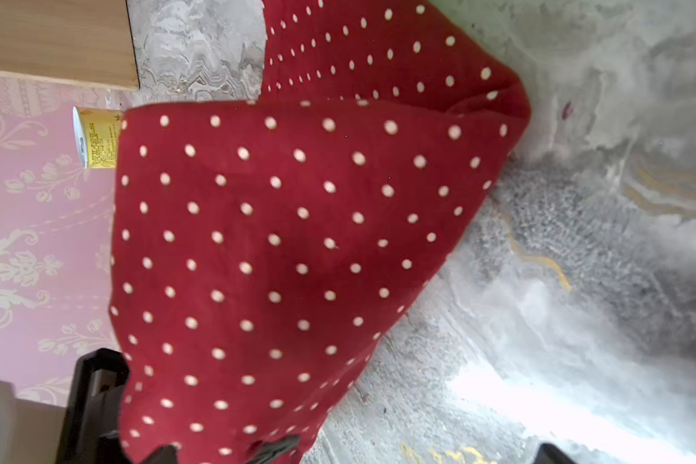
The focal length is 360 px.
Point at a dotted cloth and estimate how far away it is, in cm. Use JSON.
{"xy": [296, 205], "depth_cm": 11.2}
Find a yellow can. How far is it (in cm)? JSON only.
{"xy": [96, 123], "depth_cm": 46.8}
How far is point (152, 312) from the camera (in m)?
0.123
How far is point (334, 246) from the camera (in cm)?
11.7
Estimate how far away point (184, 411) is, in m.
0.135
